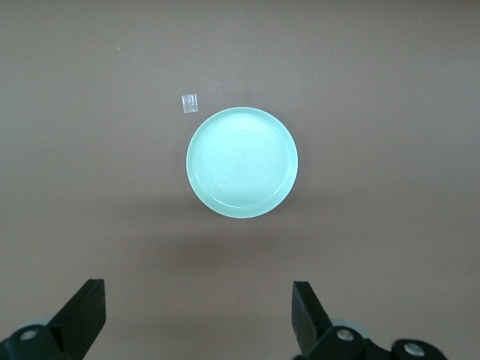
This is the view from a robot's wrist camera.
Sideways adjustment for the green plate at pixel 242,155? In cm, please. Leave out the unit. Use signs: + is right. 5
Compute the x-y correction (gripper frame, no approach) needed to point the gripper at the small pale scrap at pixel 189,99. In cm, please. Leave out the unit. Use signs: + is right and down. -4, -14
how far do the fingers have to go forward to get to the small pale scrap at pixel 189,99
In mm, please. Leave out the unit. 385
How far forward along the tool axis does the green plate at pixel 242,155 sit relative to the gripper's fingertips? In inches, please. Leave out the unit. 15
